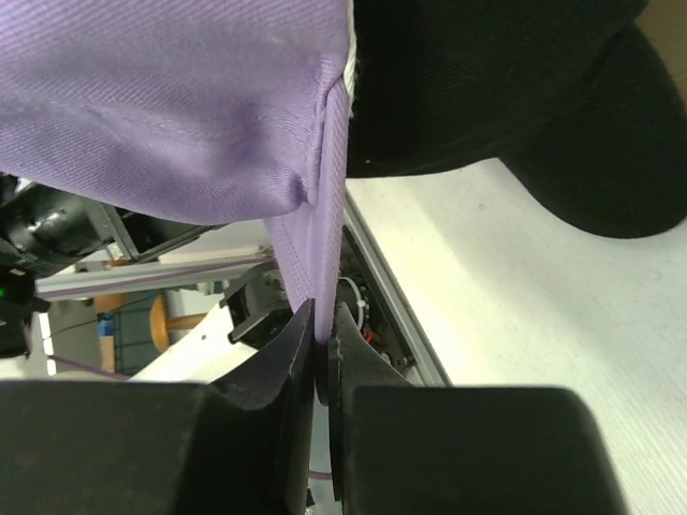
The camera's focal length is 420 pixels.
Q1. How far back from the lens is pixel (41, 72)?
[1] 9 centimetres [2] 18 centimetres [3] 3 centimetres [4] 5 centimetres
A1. 1

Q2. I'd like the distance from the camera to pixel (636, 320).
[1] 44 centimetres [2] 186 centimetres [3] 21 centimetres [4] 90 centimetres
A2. 3

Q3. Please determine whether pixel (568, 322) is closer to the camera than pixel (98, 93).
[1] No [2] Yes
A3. 1

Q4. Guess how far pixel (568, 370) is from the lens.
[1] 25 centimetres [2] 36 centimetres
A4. 1

